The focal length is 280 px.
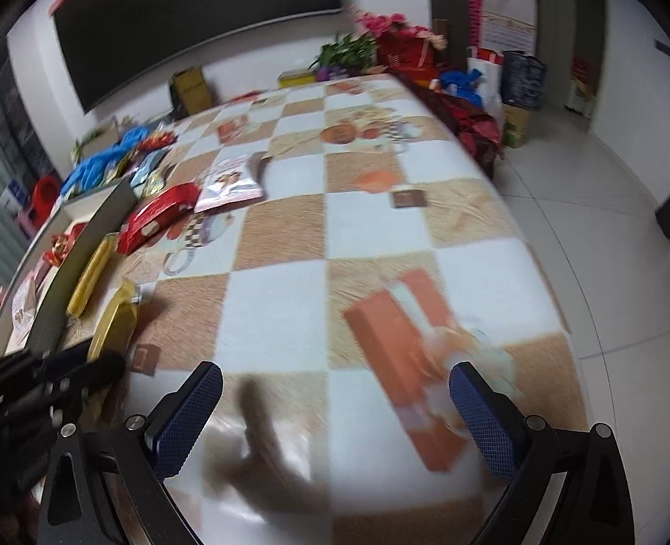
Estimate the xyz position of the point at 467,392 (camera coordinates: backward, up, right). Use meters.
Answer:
(-0.085, -0.043, 0.048)

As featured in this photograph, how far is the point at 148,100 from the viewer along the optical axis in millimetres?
1249

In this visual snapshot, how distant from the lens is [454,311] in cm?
12.9

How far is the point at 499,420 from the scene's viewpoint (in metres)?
0.06

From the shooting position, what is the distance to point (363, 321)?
0.13 metres

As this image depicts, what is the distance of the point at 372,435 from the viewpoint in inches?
3.94

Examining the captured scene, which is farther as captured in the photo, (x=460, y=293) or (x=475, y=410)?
(x=460, y=293)

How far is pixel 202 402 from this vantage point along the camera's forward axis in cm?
8.7

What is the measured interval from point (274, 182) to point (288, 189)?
2.0 centimetres

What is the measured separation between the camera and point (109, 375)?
117 mm

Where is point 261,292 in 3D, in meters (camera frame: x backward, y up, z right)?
(-0.153, -0.011, -0.042)

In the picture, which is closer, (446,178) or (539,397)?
(539,397)

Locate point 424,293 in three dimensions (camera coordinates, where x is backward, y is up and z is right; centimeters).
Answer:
(-13.8, -1.0, 4.7)

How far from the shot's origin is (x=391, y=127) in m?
0.26

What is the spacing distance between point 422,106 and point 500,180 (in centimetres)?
100.2

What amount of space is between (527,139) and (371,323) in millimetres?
1919

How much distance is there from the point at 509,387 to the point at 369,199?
0.15 meters

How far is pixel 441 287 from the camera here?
13.8cm

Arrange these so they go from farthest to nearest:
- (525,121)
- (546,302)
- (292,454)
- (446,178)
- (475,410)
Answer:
1. (525,121)
2. (446,178)
3. (546,302)
4. (292,454)
5. (475,410)

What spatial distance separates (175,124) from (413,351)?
0.59 meters

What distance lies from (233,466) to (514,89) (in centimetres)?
167.4

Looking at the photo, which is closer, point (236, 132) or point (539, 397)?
point (539, 397)

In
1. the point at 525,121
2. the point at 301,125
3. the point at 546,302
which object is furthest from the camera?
the point at 525,121
